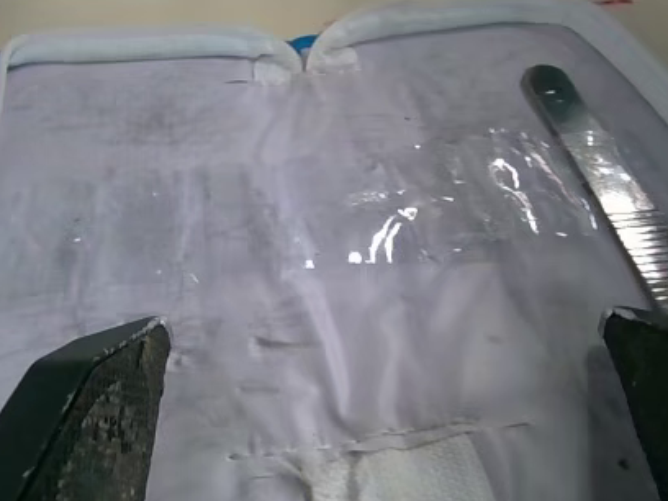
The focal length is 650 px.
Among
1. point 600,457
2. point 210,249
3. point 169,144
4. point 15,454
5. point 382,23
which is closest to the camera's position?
point 15,454

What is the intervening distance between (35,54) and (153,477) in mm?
133

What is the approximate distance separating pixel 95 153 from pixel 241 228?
0.144 feet

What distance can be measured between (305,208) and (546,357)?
0.174 feet

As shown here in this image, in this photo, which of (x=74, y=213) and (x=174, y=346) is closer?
(x=174, y=346)

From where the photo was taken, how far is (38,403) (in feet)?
0.219

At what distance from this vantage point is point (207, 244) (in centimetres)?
12.1

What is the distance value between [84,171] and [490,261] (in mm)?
86

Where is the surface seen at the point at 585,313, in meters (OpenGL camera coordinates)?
(0.041, -0.010, -0.105)

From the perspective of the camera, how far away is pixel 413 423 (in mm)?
93

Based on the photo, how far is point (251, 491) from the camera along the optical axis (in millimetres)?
86

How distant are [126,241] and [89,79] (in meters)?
0.067

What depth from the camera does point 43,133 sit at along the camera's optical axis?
0.149 m

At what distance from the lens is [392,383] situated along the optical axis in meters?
0.098

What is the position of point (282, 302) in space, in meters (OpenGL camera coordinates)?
(-0.009, -0.009, -0.110)

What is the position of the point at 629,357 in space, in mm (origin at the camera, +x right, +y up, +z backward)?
(42, -15, -91)

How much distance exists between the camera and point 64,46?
175mm

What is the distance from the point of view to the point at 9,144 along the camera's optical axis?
0.146 metres

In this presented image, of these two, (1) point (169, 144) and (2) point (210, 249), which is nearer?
(2) point (210, 249)

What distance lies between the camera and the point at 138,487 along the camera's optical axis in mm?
82

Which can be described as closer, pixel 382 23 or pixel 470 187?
pixel 470 187

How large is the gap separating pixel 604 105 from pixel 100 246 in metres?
0.115

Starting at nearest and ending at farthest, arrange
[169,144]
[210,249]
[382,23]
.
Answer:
[210,249] < [169,144] < [382,23]
